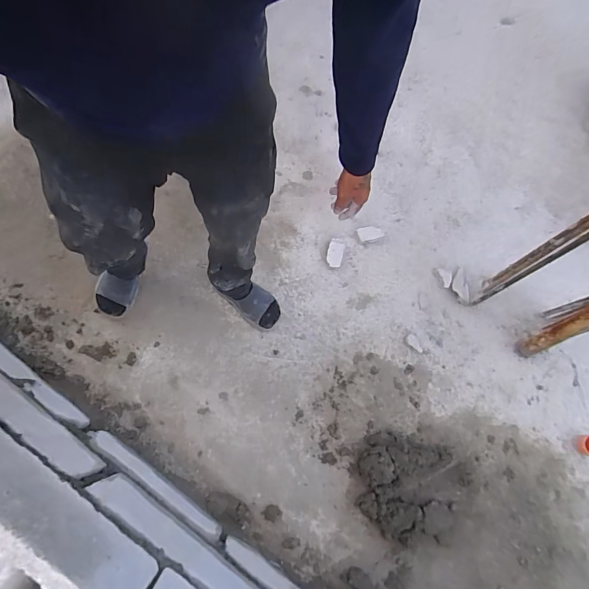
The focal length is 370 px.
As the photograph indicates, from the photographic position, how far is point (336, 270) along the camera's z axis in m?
1.211

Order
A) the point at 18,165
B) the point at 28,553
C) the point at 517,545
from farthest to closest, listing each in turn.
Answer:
the point at 18,165
the point at 517,545
the point at 28,553

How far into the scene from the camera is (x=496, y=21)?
1.541 metres

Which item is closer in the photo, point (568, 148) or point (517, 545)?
point (517, 545)

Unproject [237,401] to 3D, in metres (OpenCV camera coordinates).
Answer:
(-0.165, 0.308, 1.071)

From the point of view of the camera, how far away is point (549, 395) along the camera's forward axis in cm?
114.7

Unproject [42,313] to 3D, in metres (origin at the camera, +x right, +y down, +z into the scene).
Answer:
(-0.739, 0.056, 1.095)

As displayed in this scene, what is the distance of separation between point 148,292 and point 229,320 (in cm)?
26.8

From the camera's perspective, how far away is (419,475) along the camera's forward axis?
1.028 meters

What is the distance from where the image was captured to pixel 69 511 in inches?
20.95

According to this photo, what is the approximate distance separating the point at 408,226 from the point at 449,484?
79.2cm

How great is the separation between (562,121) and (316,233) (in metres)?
1.014

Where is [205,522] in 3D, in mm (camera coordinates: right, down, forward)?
(-209, 538, 881)

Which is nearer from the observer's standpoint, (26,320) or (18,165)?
(26,320)

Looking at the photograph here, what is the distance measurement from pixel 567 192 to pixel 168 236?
4.436 ft

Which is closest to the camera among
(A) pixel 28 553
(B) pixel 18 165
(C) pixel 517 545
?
(A) pixel 28 553

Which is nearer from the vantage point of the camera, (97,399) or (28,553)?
(28,553)

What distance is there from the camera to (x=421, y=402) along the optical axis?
43.78 inches

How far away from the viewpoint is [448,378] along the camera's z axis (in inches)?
44.81

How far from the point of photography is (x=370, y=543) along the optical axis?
3.201 feet

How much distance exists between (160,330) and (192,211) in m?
0.403

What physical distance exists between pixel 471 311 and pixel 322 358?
504 mm

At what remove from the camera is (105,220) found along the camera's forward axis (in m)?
0.607
